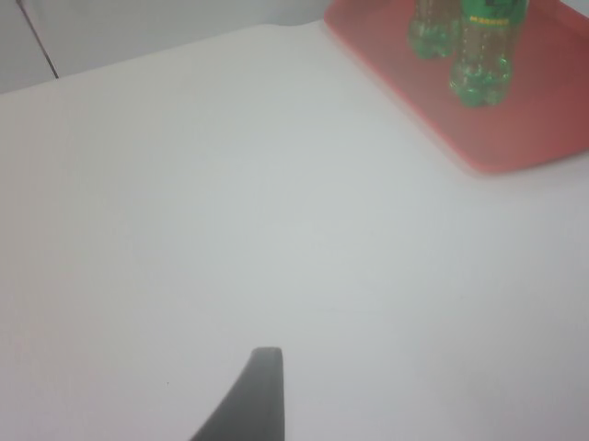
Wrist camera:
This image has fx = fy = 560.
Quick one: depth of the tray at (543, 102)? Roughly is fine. approximately 588 mm
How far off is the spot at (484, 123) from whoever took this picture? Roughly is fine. approximately 576 mm
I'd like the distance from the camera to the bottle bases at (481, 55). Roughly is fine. approximately 562 mm
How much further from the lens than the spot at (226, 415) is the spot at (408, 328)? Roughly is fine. approximately 348 mm
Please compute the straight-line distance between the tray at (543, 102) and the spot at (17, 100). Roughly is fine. approximately 598 mm
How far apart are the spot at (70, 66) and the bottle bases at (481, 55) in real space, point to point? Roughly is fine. approximately 482 mm
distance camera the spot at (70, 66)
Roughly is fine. approximately 701 mm
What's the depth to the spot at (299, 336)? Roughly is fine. approximately 440 mm
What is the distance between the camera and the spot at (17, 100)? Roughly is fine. approximately 683 mm
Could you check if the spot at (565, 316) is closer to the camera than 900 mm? yep
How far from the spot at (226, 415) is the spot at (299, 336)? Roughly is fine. approximately 356 mm
